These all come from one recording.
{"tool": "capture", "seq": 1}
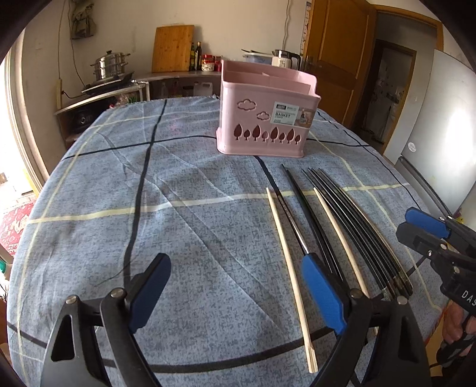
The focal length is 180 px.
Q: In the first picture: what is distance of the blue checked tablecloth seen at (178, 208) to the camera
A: Approximately 7.1 inches.
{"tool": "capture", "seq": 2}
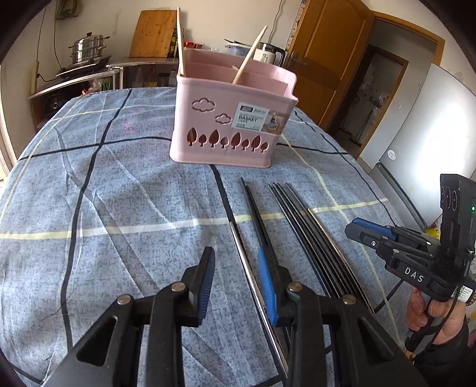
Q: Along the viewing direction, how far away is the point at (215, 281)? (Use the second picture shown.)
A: Approximately 5.4 inches.
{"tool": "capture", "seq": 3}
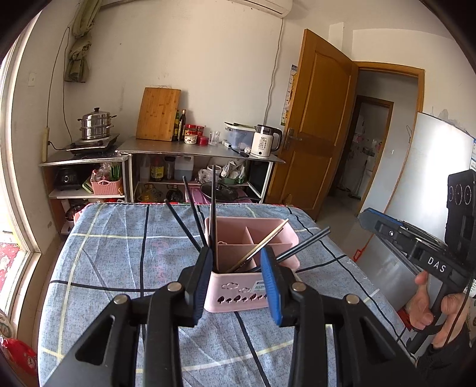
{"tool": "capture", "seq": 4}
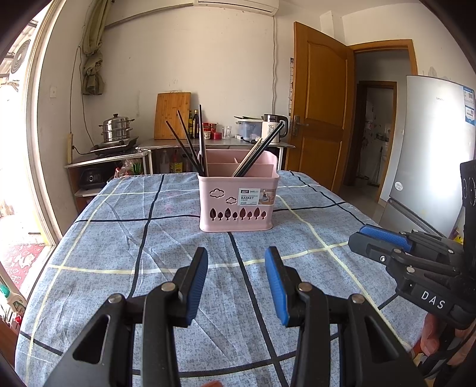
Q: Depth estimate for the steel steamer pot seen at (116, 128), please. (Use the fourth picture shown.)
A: Approximately 42.5 inches.
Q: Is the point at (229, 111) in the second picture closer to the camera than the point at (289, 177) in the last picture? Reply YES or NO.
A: YES.
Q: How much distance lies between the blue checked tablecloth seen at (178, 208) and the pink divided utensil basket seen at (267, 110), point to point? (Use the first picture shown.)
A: Approximately 6.9 inches.
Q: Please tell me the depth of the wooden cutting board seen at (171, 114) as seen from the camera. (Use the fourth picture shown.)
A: Approximately 54.7 inches.
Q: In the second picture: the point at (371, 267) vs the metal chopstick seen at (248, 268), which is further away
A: The point at (371, 267).
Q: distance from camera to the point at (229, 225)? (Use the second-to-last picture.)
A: Approximately 12.0 inches.
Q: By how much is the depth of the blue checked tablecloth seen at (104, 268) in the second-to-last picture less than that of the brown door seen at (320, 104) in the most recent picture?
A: 42.1 inches.
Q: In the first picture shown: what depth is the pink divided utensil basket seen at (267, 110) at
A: Approximately 8.9 inches.
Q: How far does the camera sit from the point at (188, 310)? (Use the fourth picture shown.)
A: Approximately 2.7 inches.
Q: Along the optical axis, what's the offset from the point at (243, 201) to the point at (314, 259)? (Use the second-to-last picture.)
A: Approximately -41.2 inches.
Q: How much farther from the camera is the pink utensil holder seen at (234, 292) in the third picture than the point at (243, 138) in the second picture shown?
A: 1.7 inches.
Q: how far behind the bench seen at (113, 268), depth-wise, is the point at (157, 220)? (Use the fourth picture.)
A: Approximately 5.2 inches.
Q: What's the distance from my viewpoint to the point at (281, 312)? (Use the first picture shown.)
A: Approximately 4.8 inches.
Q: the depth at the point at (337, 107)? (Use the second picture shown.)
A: Approximately 58.5 inches.
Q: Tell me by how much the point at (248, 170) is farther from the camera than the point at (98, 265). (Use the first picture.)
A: Approximately 4.6 inches.
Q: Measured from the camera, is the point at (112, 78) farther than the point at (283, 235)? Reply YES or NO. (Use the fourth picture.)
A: YES.
